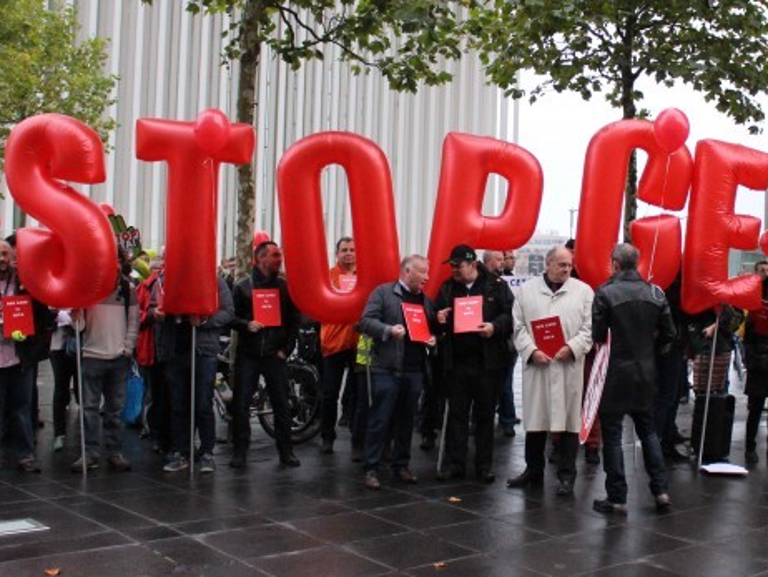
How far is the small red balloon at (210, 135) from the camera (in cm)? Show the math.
Endpoints: (226, 115), (200, 144)
Physical span ≈ 29.3 cm
Apparent span = √((226 - 200)² + (144 - 115)²) = 39 px
Focal length ≈ 1070 px
Distance from the camera = focal length × physical span / apparent span = 1070 × 29.3 / 39 = 803.9 cm
